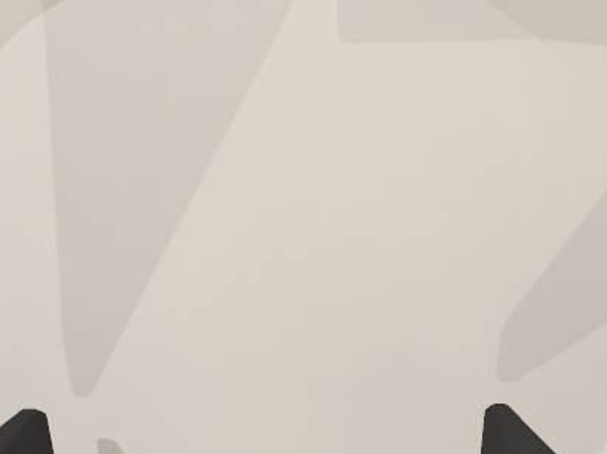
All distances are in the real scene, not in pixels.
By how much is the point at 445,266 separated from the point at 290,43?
0.049 m

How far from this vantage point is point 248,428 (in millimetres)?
134

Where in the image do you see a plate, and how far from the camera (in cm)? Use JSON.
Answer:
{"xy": [324, 238], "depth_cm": 12.1}

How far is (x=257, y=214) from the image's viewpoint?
0.391 feet

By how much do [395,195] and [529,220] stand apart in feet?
0.082

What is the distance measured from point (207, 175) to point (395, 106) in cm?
3.5

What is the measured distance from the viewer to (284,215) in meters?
0.119

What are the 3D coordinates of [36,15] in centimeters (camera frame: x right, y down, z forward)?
(-4.3, -3.4, 10.8)

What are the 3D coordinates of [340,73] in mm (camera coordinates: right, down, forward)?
(6, -25, 111)

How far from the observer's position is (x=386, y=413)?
13.3 cm

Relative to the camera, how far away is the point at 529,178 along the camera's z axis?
11.7 cm

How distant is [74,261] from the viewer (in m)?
0.122

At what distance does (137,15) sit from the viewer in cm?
10.8

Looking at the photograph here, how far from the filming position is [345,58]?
11.1cm
